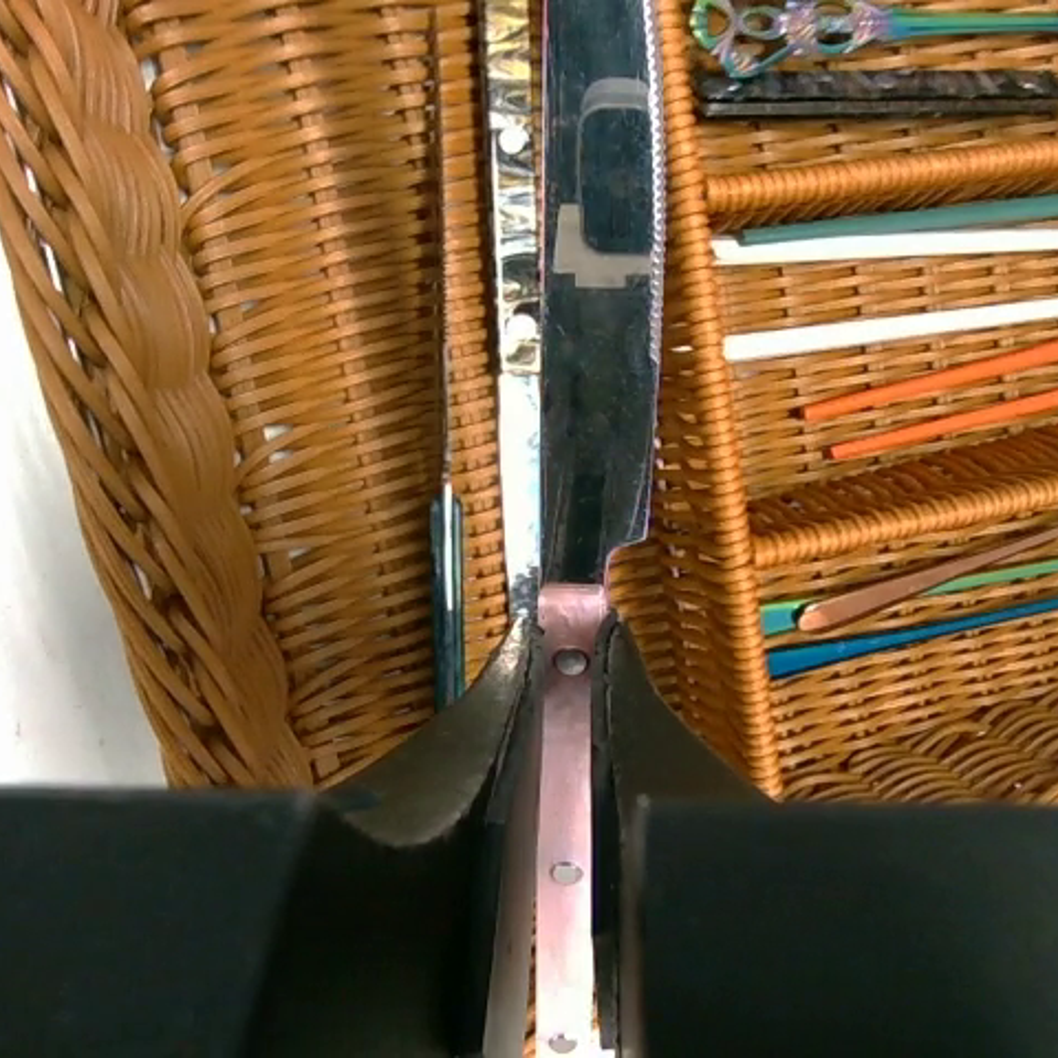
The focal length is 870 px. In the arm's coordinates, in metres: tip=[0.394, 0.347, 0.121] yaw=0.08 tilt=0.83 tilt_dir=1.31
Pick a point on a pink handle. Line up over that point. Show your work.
Pink handle: pixel (567, 768)
Where the gripper would land: (475, 567)
Gap right in the picture ≈ -0.009 m, after correcting for the viewing angle (in raw pixels, the point is right of the landing spot)
Gap up in the picture ≈ -0.012 m
Picture right, in the arm's axes = (cos(yaw), sin(yaw)) = (cos(0.08), sin(0.08)) = (0.997, 0.080)
Picture up, in the arm's axes = (-sin(yaw), cos(yaw)) = (-0.080, 0.997)
Move = gap right × picture right + gap up × picture up = -0.009 × (0.997, 0.080) + (-0.012) × (-0.080, 0.997) = (-0.008, -0.013) m
New position = tip + move = (0.394, 0.347) + (-0.008, -0.013) = (0.386, 0.334) m
Length of the move = √((-0.008)² + (-0.013)²) = 0.015 m
Lined up before moving (within 0.02 m)? 0.015 < 0.02, so yes
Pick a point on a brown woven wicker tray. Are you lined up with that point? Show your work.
Brown woven wicker tray: pixel (104, 333)
Where the gripper would land: (475, 567)
Gap right in the picture ≈ -0.077 m
Gap up in the picture ≈ 0.053 m
Picture right, in the arm's axes = (cos(yaw), sin(yaw)) = (cos(0.08), sin(0.08)) = (0.997, 0.080)
Picture up, in the arm's axes = (-sin(yaw), cos(yaw)) = (-0.080, 0.997)
Move = gap right × picture right + gap up × picture up = -0.077 × (0.997, 0.080) + 0.053 × (-0.080, 0.997) = (-0.081, 0.047) m
New position = tip + move = (0.394, 0.347) + (-0.081, 0.047) = (0.313, 0.394) m
Length of the move = √((-0.081)² + 0.047²) = 0.094 m
Lined up (within 0.02 m)? 0.094 ≥ 0.02, so no
